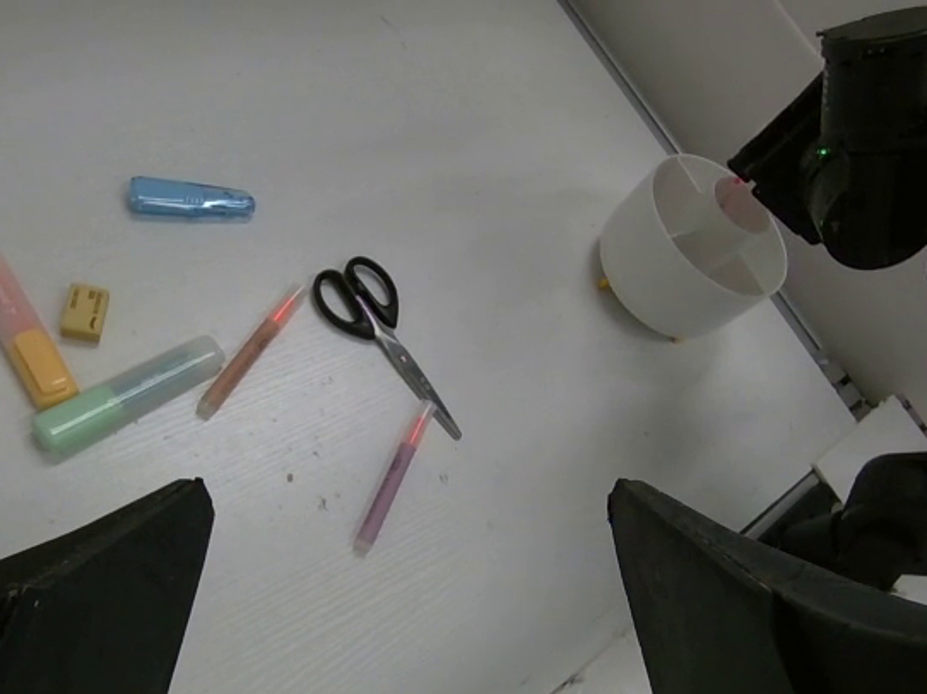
**For the next grasp on the pink marker at <380, 508>, shift left or shift right?**
Left for the pink marker at <380, 508>.

